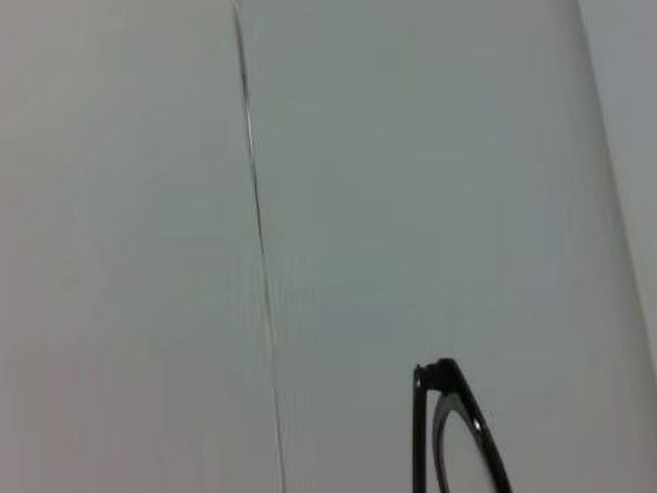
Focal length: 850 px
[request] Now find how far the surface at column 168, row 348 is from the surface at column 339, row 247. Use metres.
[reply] 0.151 m.
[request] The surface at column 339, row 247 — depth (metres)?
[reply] 0.663 m.
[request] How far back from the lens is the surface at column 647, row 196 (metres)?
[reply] 0.707 m.
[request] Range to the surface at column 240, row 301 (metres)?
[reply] 0.638 m.
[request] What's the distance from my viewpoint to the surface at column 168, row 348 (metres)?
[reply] 0.621 m.
